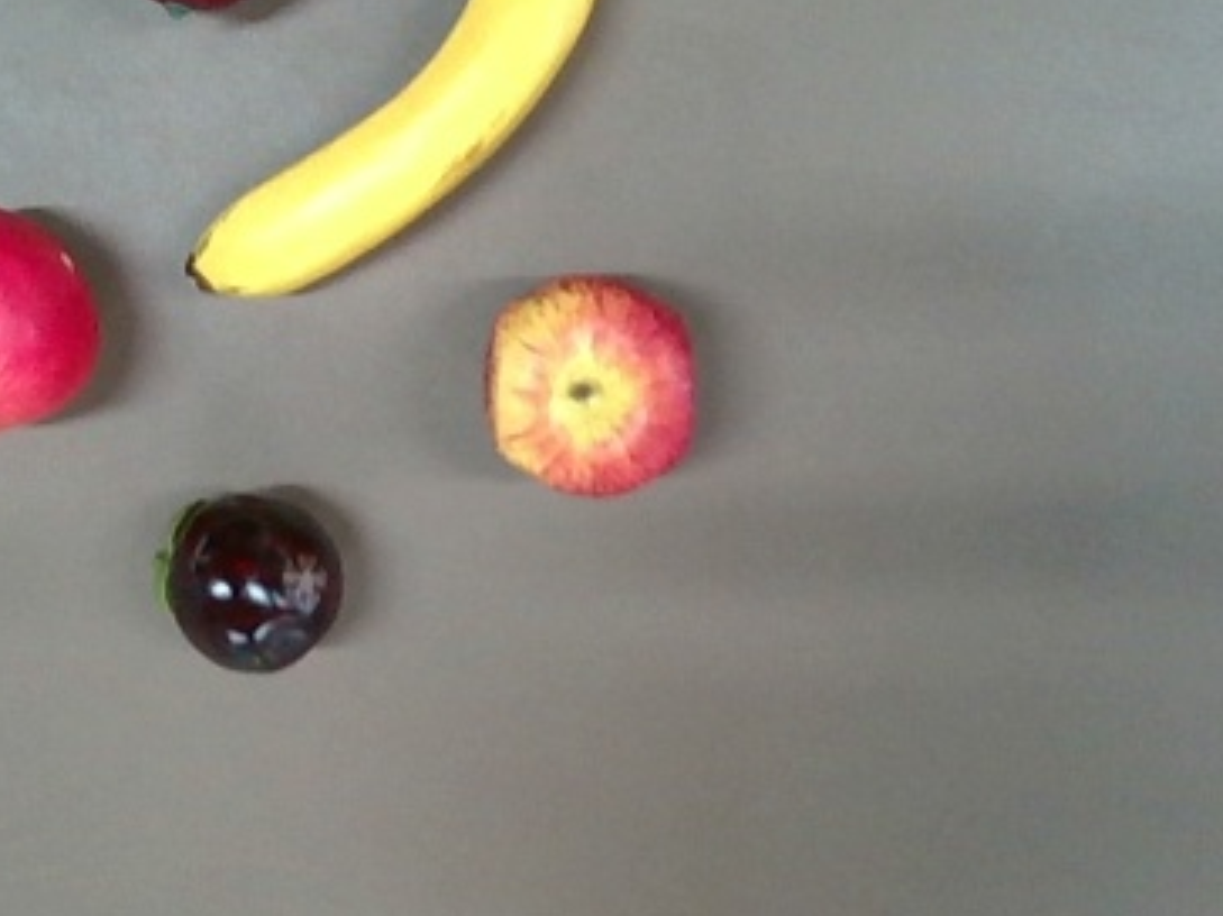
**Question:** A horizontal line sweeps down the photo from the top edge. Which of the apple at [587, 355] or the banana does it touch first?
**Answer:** the banana

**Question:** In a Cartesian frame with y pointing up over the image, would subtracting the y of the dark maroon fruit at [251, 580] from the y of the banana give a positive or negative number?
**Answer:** positive

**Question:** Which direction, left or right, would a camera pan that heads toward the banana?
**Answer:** left

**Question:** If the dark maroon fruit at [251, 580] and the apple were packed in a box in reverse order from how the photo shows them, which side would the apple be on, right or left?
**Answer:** left

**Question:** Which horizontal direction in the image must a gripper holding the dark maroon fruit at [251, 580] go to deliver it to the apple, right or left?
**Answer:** right

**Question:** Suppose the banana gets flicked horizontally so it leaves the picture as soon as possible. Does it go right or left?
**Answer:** left

